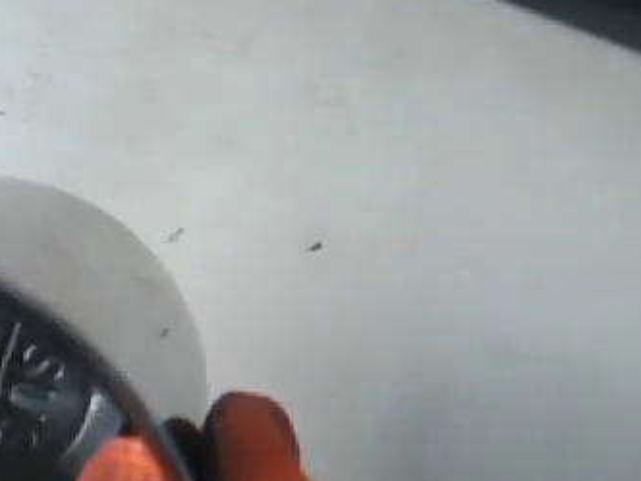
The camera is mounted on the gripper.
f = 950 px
sensor-to-surface at [537, 93] distance (m): 0.268
sensor-to-surface at [244, 78] distance (m): 0.270
sensor-to-surface at [250, 2] distance (m): 0.270
sensor-to-surface at [607, 122] distance (m): 0.268
sensor-to-surface at [228, 178] distance (m): 0.270
sensor-to-surface at [377, 313] distance (m): 0.268
straight-line distance the surface at [250, 2] to the surface at [607, 122] (m): 0.103
measured distance the surface at [313, 99] to the surface at [244, 78] (m): 0.021
